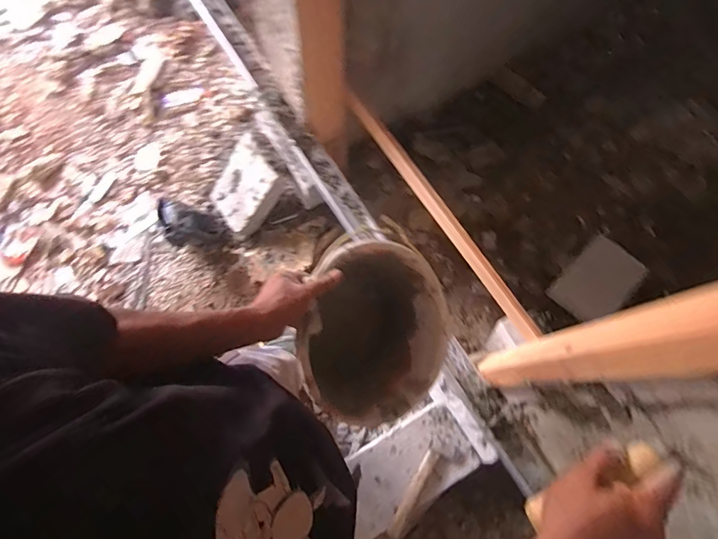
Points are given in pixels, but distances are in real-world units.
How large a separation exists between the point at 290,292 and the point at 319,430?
18.3 centimetres

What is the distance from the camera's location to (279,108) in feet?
3.987

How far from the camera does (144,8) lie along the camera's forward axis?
1669 millimetres

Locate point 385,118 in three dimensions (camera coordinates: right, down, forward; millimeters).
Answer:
(89, -508, 1425)

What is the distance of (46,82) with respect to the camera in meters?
1.564

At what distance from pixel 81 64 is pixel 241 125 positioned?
64.8cm

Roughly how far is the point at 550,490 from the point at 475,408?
0.674 metres

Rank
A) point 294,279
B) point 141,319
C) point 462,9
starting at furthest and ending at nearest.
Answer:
point 462,9 > point 294,279 > point 141,319

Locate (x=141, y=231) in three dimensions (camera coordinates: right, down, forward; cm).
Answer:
(-75.6, -13.2, 147.9)

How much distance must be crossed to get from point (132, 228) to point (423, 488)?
4.118 feet

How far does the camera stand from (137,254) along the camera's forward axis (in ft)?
4.793

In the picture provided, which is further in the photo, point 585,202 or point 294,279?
point 585,202

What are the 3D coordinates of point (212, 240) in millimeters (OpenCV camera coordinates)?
(-505, -101, 1465)

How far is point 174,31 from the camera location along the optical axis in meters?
1.668

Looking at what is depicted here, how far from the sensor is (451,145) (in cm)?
154.9

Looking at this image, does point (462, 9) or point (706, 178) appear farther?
point (706, 178)

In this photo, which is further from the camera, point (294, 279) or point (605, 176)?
point (605, 176)

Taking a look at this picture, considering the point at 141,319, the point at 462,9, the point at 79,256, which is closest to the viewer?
the point at 141,319

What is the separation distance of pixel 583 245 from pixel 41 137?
1.947m

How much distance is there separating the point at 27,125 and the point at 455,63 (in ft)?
4.992

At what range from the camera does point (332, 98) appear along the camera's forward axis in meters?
1.143

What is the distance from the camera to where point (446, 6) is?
1.193m

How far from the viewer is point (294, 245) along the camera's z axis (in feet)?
4.813
